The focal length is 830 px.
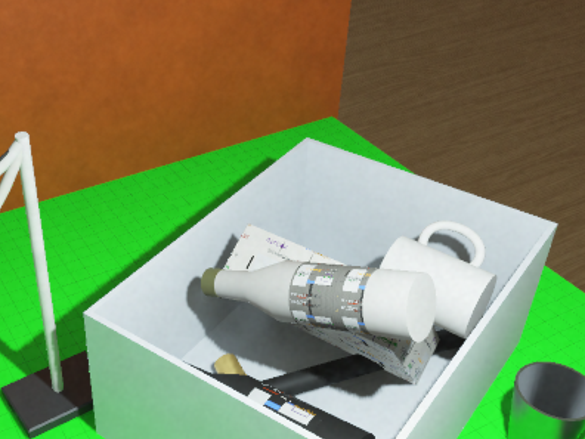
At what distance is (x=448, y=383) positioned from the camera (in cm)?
72.5

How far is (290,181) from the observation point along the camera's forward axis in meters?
1.018

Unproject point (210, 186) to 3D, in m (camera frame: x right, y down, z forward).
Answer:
(-0.123, -0.048, 1.234)

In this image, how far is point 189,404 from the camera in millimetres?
719

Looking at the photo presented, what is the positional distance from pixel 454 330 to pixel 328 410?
6.15 inches

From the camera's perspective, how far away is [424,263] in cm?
86.8

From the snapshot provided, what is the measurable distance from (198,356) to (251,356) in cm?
6.1

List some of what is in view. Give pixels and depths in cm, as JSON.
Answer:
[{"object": "cup", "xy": [557, 398], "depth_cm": 87.6}, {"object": "mug", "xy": [449, 275], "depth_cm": 85.7}, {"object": "bottle", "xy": [334, 296], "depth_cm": 74.3}]

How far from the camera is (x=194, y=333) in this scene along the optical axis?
0.942 metres

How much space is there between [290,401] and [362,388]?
16.1 centimetres

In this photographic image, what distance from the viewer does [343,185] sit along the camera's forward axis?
102.8 cm

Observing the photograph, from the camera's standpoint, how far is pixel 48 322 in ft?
2.639

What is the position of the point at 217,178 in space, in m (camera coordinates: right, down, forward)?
(-0.114, -0.063, 1.255)

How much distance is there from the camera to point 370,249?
105.4 centimetres
